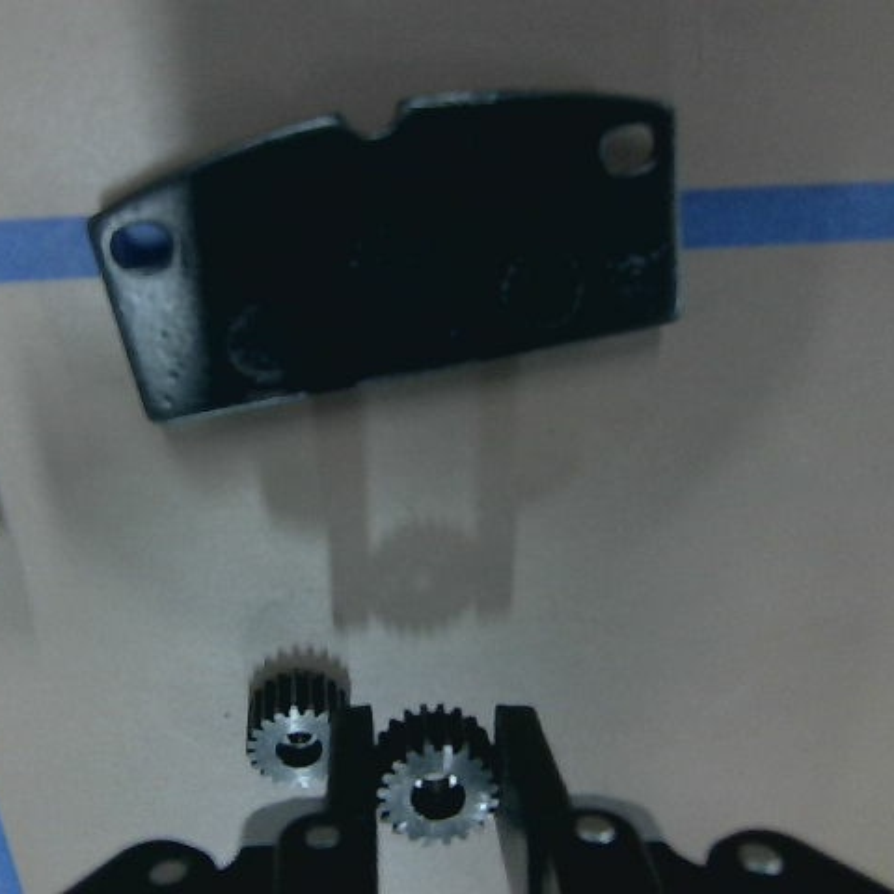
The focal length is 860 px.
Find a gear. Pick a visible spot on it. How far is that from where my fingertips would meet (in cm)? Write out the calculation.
Where the fingertips would meet: pixel (433, 760), depth ~ 16.0 cm
Gear: pixel (438, 796), depth ~ 15.1 cm
Forward = object depth - fingertip depth = 15.1 - 16.0 = -0.9 cm
Right of the fingertips ~ 0.0 cm
Down from the fingertips ~ 0.3 cm
Distance = sqrt(forward**2 + right**2 + down**2) = sqrt((-0.9)**2 + 0.0**2 + 0.3**2) = 0.9 cm
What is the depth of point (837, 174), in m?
0.14
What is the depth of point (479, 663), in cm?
18.1
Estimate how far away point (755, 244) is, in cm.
14.8
